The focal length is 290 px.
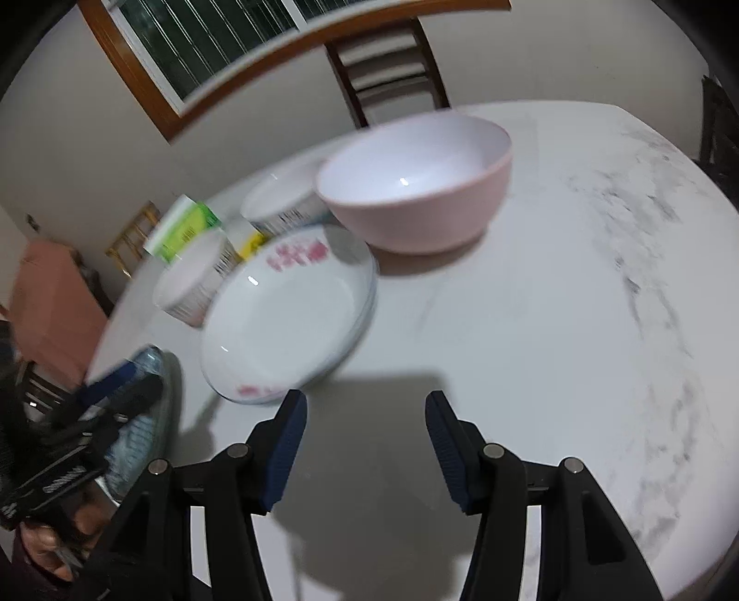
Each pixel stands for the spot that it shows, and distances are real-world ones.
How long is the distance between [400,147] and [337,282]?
0.15 m

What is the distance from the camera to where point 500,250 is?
0.20 metres

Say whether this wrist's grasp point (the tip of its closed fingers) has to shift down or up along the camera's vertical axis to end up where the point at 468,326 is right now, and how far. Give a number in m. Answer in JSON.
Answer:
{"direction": "up", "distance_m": 0.032}

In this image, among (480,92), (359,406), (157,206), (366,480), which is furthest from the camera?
(157,206)

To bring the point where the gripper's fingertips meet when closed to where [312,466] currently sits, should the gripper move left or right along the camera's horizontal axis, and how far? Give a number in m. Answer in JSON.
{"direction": "left", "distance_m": 0.035}

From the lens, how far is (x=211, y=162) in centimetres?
103.5

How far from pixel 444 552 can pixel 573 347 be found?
13.9 centimetres

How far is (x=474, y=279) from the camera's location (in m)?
0.20

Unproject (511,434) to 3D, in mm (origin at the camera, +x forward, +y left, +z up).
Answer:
(130, -79, -62)

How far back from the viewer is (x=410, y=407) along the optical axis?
0.529ft

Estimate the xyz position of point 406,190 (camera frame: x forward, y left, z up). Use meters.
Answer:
(0.262, -0.041, 0.130)

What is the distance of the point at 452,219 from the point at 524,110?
1.473 feet

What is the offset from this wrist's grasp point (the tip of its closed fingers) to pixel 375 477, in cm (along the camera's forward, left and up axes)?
(1.5, -0.5, -5.4)

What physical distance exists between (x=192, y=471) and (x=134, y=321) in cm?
55.0

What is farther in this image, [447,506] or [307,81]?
[307,81]

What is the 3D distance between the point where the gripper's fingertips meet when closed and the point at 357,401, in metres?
0.05

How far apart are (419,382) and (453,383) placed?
2.1 centimetres

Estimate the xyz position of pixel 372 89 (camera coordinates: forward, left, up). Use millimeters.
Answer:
(793, -26, 847)

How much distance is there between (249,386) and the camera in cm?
21.0

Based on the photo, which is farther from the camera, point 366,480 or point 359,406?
point 359,406

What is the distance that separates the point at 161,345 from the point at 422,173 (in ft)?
1.29

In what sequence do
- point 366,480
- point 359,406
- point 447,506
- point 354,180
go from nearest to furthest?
point 447,506 → point 366,480 → point 359,406 → point 354,180

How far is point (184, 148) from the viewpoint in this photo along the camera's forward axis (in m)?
0.95

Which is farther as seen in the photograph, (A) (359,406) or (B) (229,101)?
(B) (229,101)

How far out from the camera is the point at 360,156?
0.759ft

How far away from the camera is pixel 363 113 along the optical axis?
0.86 meters

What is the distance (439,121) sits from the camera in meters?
0.21
